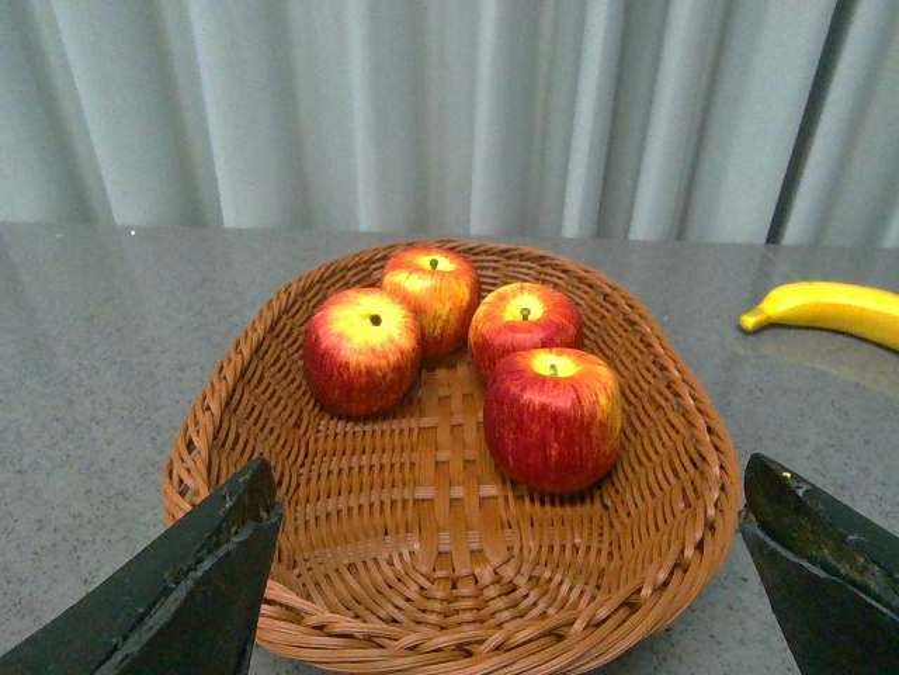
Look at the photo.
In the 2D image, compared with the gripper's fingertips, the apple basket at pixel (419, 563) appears lower.
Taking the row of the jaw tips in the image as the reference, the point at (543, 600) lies below it.
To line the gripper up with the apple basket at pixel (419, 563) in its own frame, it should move 2 cm left and 14 cm down.
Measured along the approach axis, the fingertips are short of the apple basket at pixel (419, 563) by 9 cm.
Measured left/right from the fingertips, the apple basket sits 2 cm left.
